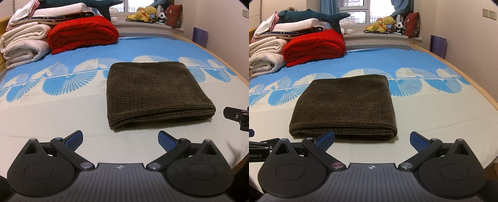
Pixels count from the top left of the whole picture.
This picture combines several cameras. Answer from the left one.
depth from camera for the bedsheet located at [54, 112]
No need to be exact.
Estimated at 34 cm.
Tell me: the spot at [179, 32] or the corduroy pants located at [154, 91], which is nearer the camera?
The closer one is the corduroy pants located at [154, 91].
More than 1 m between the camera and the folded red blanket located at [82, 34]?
no
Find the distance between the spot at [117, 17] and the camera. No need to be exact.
Roughly 118 cm.
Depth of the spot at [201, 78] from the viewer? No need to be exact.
Roughly 47 cm.
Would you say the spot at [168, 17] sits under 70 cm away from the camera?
no
